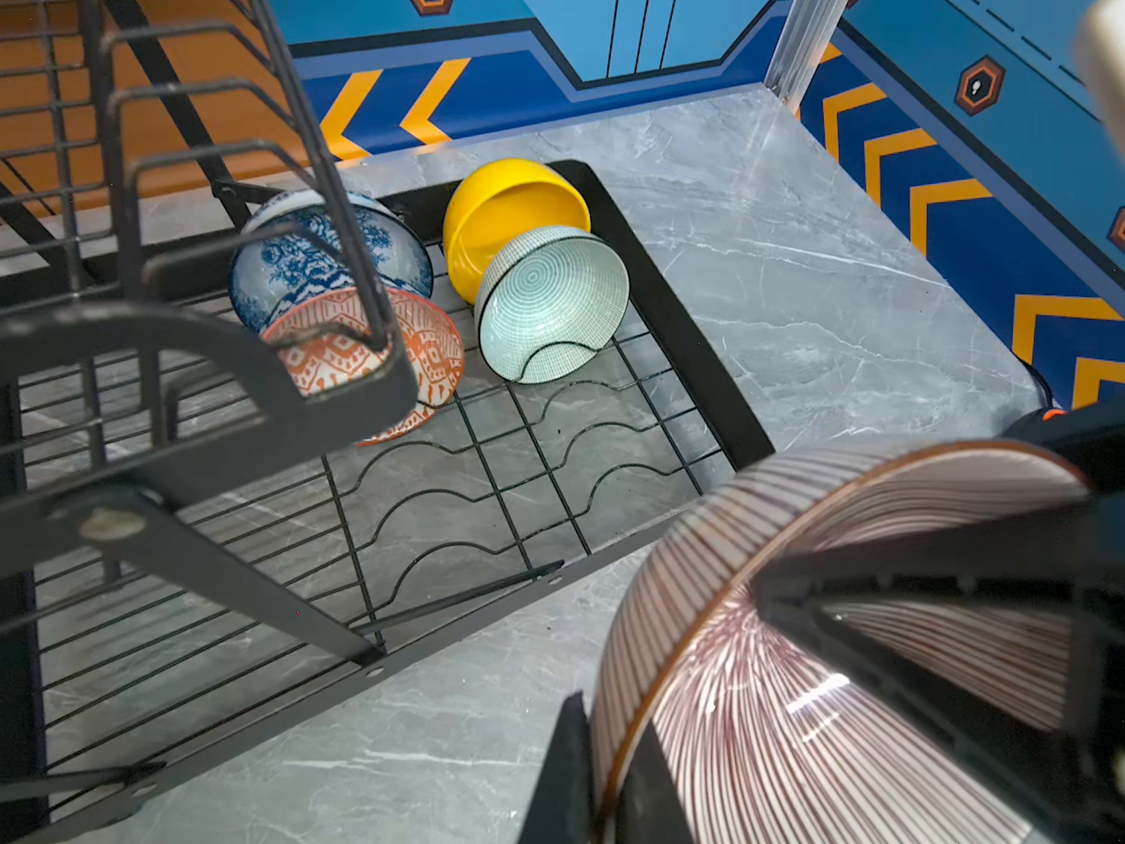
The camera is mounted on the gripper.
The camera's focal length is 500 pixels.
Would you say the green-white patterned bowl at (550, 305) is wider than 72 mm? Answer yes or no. Yes.
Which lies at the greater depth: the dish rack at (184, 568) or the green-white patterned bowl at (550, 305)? The green-white patterned bowl.
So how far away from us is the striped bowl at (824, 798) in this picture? 127 mm.
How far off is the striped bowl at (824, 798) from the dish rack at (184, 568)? 157 mm.
